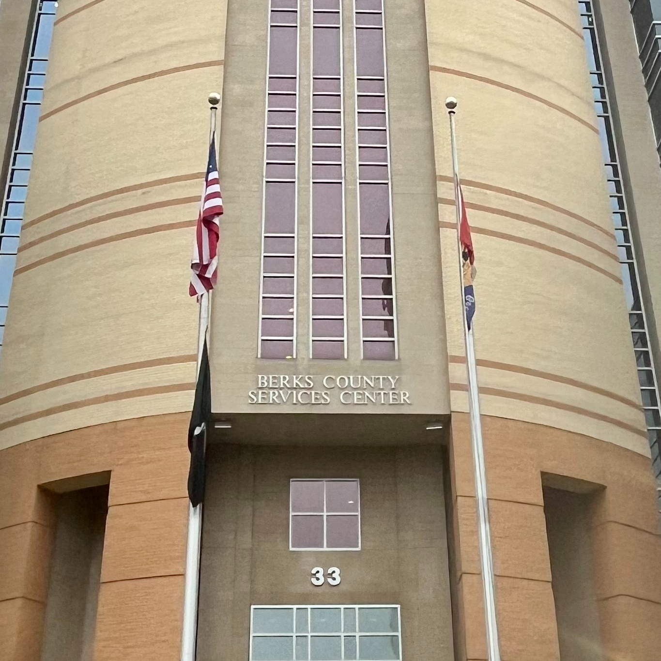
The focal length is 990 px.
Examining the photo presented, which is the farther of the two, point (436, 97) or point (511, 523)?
point (436, 97)

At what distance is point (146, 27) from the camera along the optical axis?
2472 cm

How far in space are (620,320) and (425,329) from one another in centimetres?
533

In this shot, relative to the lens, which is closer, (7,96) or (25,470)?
(25,470)

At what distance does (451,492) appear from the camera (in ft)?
65.5

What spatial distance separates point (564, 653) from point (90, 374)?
38.2 ft

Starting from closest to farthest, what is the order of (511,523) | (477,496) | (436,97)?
1. (477,496)
2. (511,523)
3. (436,97)

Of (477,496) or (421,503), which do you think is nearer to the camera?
(477,496)

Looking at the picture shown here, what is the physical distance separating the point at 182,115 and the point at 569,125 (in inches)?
381

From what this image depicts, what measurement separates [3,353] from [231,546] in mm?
6897

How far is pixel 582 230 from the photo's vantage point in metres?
23.5

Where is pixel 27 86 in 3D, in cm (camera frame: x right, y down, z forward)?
(-884, -710, 2881)

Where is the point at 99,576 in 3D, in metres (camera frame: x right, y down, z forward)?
(-5.12, 5.44, 21.91)

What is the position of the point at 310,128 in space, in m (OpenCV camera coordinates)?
(-0.47, -4.71, 23.03)

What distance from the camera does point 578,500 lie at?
70.9 feet

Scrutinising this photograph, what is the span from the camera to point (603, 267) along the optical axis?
77.3 feet

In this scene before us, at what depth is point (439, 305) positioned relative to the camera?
20953 mm

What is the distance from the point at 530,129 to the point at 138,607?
46.9 feet

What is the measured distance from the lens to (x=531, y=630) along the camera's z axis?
1819 centimetres

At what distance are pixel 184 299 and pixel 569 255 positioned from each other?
8.97 metres

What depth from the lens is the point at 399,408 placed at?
1978 cm

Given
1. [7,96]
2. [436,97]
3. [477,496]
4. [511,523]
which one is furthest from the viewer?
[7,96]

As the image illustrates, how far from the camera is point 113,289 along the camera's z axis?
847 inches
